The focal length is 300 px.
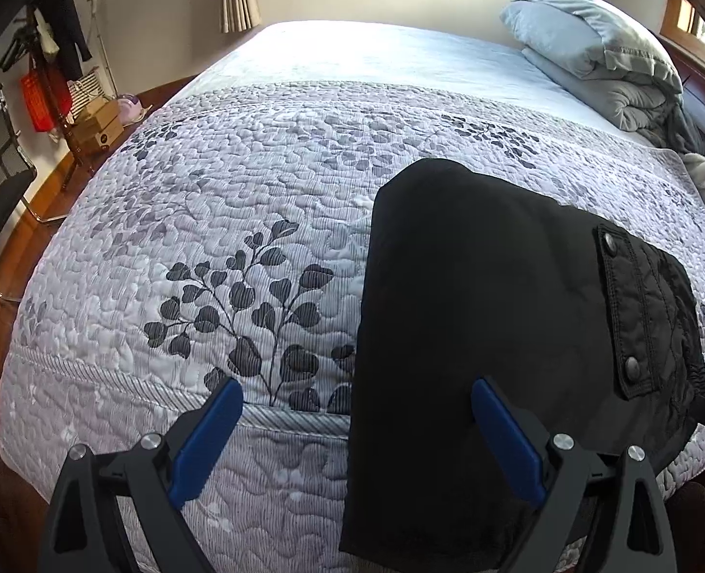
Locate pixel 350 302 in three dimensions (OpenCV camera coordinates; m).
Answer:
(-0.002, 0.012, 0.230)

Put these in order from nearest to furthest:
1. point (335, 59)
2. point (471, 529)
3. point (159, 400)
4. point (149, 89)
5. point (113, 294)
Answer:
point (471, 529)
point (159, 400)
point (113, 294)
point (335, 59)
point (149, 89)

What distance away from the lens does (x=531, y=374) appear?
12.2 cm

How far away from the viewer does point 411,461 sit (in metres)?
0.109

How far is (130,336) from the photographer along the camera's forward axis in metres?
0.206

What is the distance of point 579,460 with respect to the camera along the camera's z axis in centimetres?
5.1

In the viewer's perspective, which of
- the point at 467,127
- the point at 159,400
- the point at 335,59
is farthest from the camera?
the point at 335,59

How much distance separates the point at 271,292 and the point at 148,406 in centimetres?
13.9

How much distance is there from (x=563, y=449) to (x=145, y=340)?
27.6cm

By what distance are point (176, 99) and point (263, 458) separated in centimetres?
77.7

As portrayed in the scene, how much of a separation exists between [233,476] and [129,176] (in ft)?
1.411

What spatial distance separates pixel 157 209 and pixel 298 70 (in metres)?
0.509

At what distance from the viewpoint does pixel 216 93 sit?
0.505 meters

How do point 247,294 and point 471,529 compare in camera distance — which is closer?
point 471,529

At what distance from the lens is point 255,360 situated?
0.205m

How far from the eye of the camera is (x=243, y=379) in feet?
0.653

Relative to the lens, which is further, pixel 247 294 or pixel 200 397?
pixel 247 294

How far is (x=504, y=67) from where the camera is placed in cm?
75.2

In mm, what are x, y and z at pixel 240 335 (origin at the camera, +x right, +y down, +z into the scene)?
(-85, 37, 213)

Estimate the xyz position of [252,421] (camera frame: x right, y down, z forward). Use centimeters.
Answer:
(-6.9, 9.2, 18.4)

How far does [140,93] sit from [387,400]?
2897 millimetres

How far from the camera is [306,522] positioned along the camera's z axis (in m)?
0.147

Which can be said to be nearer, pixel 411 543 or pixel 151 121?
pixel 411 543
